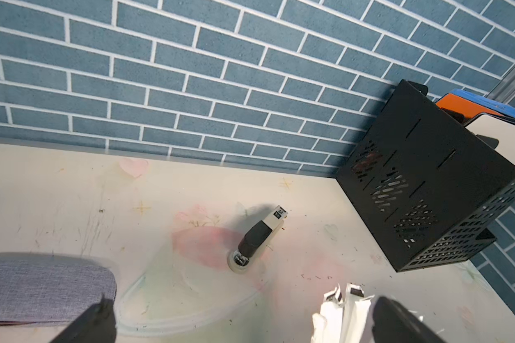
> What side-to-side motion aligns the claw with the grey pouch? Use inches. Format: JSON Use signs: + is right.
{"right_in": -9.9}
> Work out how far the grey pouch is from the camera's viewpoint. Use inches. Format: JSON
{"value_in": 11.7}
